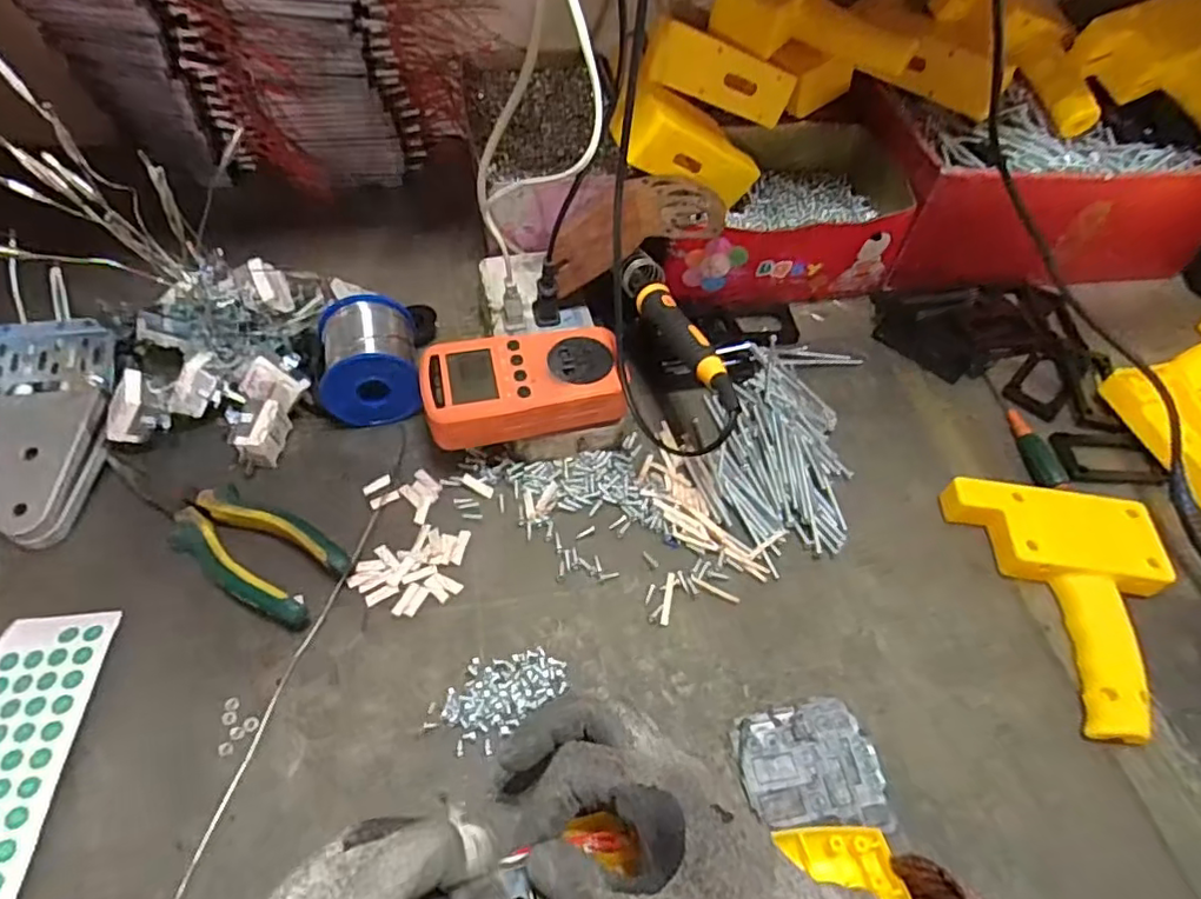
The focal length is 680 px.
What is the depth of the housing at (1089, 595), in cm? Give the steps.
Edge pixels: (975, 477), (1146, 743)
Physical size ≈ 19.7 cm
Size in pixels = √((1146 − 975)² + (743 − 477)²) = 316 px
Depth = focal length × physical size / size in pixels = 680 × 19.7 / 316 = 42.4 cm
